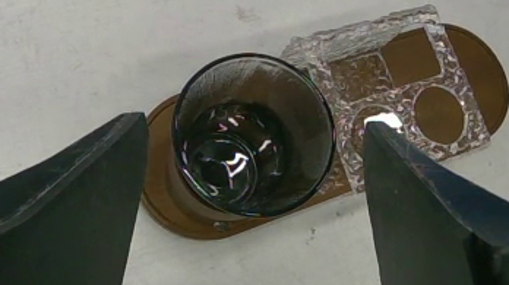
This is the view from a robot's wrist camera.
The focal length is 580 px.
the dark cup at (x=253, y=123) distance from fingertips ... 18.6 cm
